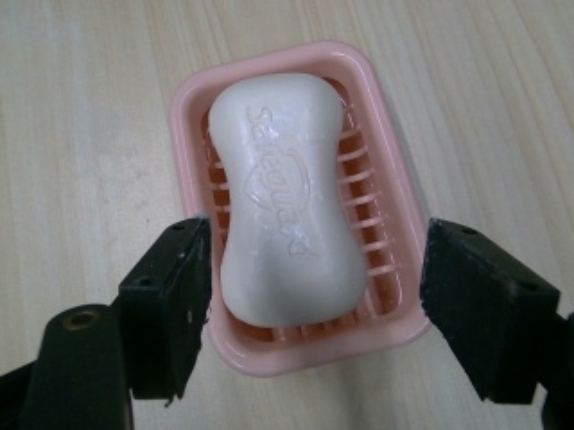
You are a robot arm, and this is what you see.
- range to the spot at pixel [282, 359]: 5.2 inches
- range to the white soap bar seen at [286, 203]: 5.0 inches
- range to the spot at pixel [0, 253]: 7.1 inches
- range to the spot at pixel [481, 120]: 7.1 inches
